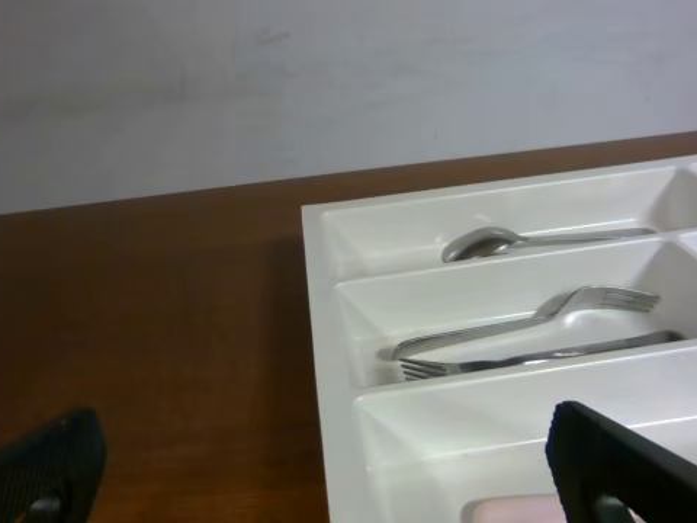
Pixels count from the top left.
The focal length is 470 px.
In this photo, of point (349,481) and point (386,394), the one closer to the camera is point (349,481).
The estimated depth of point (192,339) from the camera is 368 millimeters.
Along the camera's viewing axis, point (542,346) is 333 millimeters out.
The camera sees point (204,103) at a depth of 560 millimeters.
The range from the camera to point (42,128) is 557 millimeters.
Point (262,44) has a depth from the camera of 532 millimeters.
